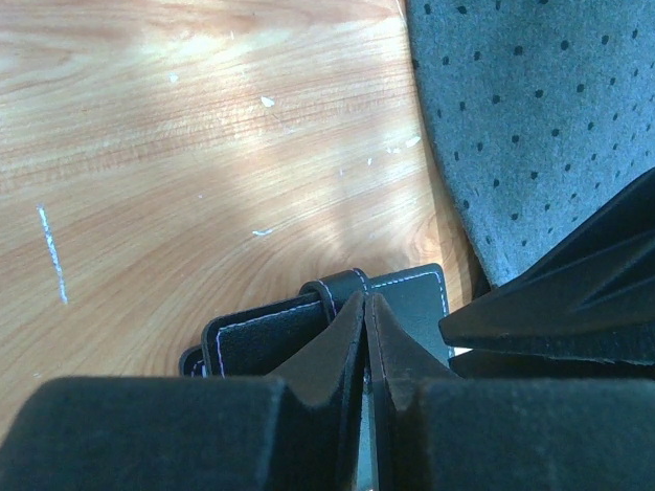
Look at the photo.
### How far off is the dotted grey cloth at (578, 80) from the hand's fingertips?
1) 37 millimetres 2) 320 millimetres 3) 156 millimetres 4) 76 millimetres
3

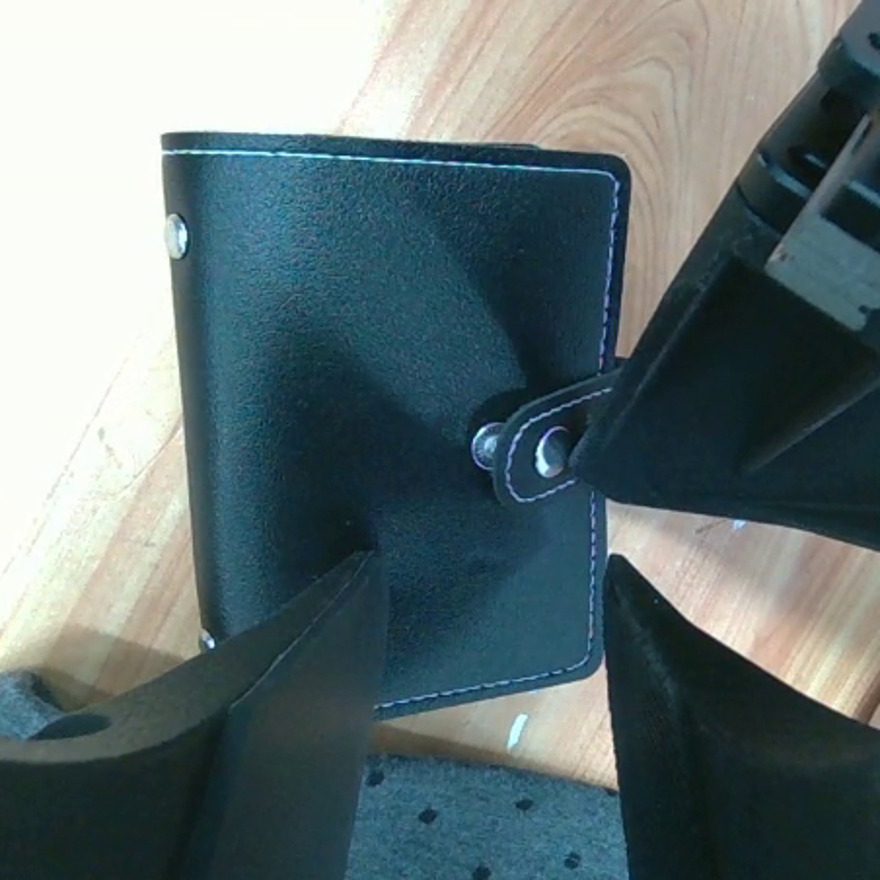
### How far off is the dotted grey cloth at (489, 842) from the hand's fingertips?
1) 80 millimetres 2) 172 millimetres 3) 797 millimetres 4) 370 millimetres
1

